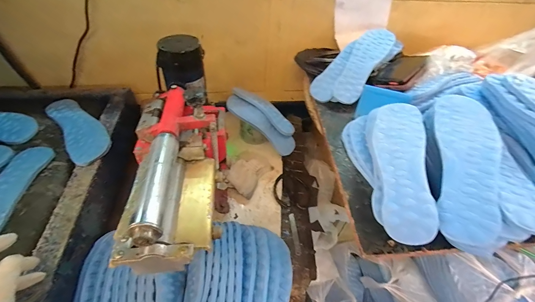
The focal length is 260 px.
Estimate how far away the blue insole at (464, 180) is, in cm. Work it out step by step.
Edge pixels: (461, 95), (477, 246)
True size: about 21.9 cm
Size in pixels = sqrt((477 - 461)^2 + (246 - 95)^2) = 152 px
Depth = focal length * true size / size in pixels = 260 * 21.9 / 152 = 37.5 cm
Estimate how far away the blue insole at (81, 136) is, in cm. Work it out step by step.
Edge pixels: (62, 99), (95, 160)
True size: about 16.0 cm
Size in pixels = sqrt((95 - 62)^2 + (160 - 99)^2) = 69 px
Depth = focal length * true size / size in pixels = 260 * 16.0 / 69 = 60.3 cm
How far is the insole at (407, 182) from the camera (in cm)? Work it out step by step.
Edge pixels: (389, 104), (410, 245)
True size: about 22.1 cm
Size in pixels = sqrt((410 - 389)^2 + (245 - 104)^2) = 143 px
Depth = focal length * true size / size in pixels = 260 * 22.1 / 143 = 40.2 cm
